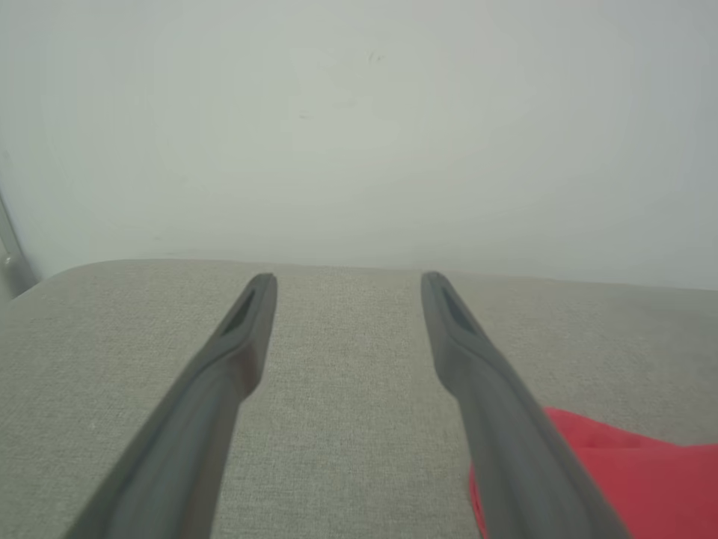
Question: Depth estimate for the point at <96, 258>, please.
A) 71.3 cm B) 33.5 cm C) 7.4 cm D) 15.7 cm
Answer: A) 71.3 cm

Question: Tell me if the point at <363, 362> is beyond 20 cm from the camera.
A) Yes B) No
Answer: A) Yes

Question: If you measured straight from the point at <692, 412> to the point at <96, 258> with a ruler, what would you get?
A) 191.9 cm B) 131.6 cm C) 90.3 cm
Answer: C) 90.3 cm

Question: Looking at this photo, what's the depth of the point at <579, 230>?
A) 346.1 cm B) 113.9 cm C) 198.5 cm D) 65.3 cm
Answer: D) 65.3 cm

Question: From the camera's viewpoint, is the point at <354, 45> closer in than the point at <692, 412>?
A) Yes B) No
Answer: B) No

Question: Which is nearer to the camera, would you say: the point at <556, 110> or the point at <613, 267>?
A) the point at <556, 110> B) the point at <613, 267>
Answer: A) the point at <556, 110>

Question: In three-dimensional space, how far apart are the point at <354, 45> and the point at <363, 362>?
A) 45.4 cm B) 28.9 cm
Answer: A) 45.4 cm

